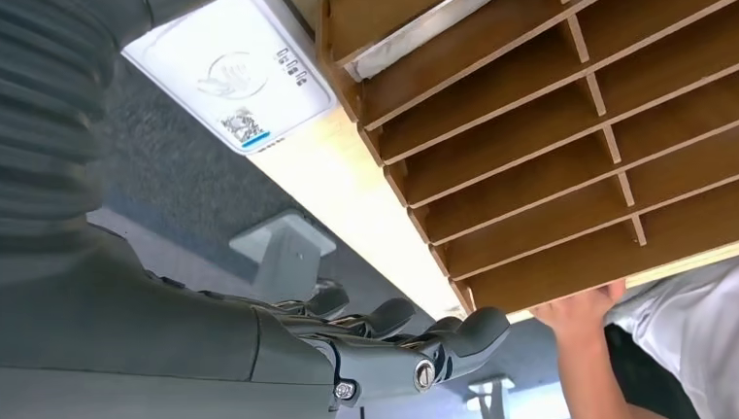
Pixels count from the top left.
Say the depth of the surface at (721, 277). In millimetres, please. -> 668 millimetres.
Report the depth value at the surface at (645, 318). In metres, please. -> 0.789 metres.
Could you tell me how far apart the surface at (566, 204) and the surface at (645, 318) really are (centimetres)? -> 74.5 centimetres.
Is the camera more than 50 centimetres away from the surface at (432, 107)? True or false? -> False.
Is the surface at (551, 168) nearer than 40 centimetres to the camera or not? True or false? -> True.
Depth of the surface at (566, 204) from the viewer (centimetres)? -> 22.1 centimetres.
